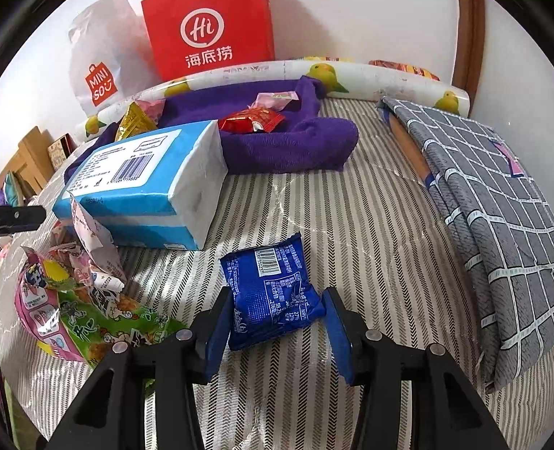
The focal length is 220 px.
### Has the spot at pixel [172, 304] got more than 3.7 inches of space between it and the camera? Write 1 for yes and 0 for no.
1

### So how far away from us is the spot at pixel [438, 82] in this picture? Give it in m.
0.265 meters, roughly.

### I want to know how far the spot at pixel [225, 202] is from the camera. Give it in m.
The camera is 0.182 meters from the spot at pixel [225, 202].

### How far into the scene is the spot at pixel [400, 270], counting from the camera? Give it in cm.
12.9 centimeters from the camera.

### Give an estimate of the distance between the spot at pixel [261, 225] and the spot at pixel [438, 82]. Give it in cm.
Straight line: 42.2 centimeters.

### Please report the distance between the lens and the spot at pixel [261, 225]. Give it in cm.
Looks like 16.2 centimeters.

